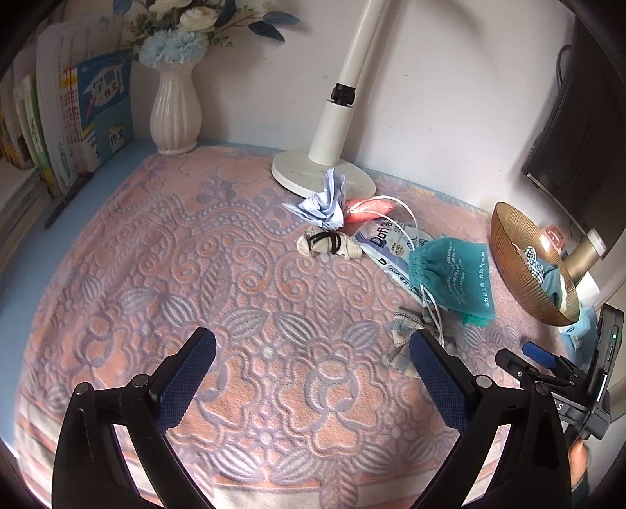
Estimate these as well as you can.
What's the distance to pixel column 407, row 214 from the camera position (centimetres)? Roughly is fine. approximately 33 centimetres
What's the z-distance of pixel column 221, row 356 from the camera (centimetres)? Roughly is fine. approximately 16 centimetres
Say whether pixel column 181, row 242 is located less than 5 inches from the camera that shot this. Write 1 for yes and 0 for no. 0
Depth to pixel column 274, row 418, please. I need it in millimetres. approximately 138 millimetres
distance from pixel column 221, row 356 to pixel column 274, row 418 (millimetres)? approximately 59 millimetres
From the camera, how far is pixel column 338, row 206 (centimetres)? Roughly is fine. approximately 23 centimetres
